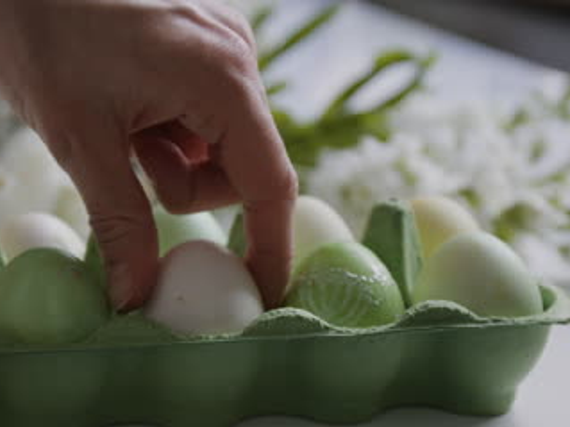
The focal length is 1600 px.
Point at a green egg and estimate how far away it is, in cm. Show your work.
Pixel: (479, 277)
Edges: (426, 265), (540, 293)
Apparent span = √((540 - 426)² + (293 - 265)²) = 117 px
Physical span ≈ 4.1 cm
Distance from the camera = focal length × physical span / apparent span = 1600 × 4.1 / 117 = 56.1 cm
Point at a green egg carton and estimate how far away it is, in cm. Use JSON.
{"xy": [183, 374], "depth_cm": 54.6}
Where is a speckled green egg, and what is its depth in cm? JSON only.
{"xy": [47, 299], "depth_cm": 54.4}
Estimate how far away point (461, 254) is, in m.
0.568
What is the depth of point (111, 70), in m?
0.517
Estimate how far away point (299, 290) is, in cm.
56.9
